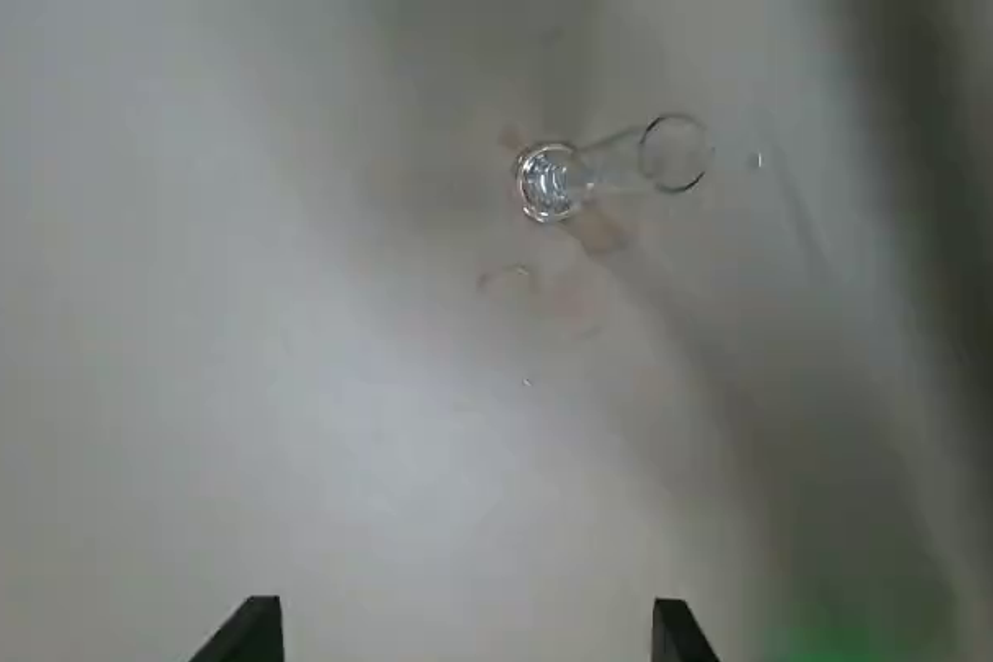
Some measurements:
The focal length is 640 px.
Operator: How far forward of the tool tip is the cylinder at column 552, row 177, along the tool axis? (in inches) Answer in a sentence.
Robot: Moving straight along its axis, the tool tip reaches the level of the cylinder at column 552, row 177 after 13.6 in.
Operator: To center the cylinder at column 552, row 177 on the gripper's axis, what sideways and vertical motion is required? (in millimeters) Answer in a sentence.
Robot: To center the cylinder at column 552, row 177 on the tool axis, the gripper moves 38 mm right and 177 mm up.
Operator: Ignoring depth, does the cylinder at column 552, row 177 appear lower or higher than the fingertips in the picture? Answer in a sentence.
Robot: The cylinder at column 552, row 177 is higher in the picture.
